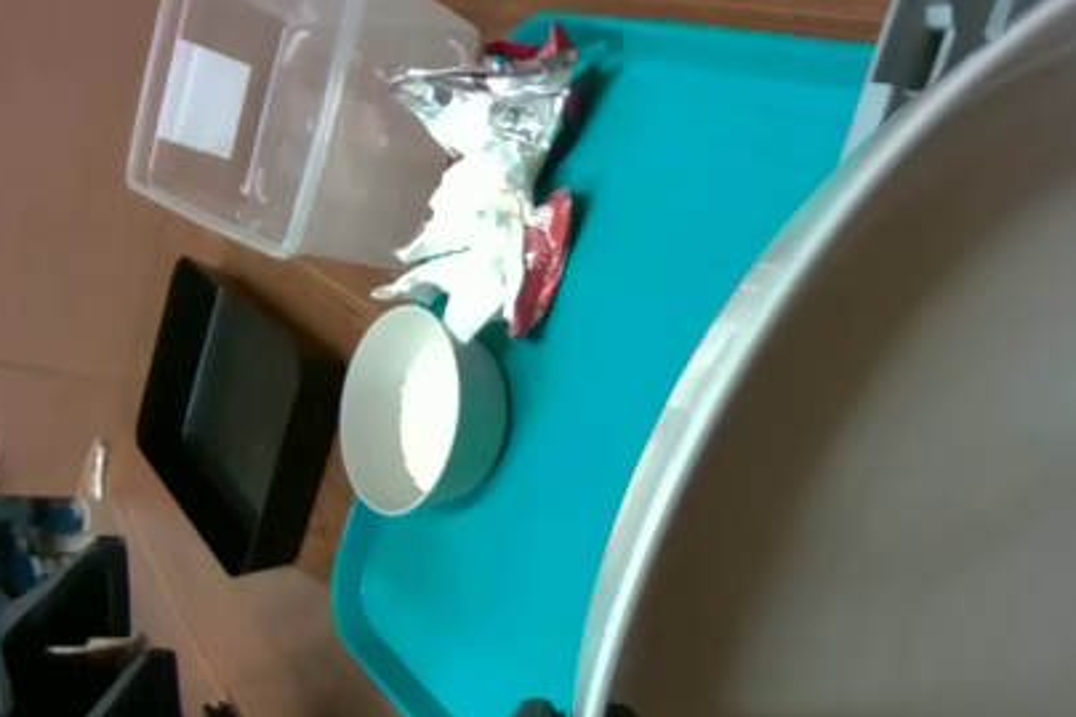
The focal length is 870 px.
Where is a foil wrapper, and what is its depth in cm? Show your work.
Position in the image: (488, 249)
Edges: (466, 340), (487, 61)
Size in pixels = √((487 - 466)² + (340 - 61)²) = 280 px
Actual size ≈ 14.3 cm
Distance from the camera = focal length × actual size / size in pixels = 870 × 14.3 / 280 = 44.4 cm
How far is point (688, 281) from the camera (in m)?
0.418
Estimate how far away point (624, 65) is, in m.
0.457
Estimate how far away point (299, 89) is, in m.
0.714
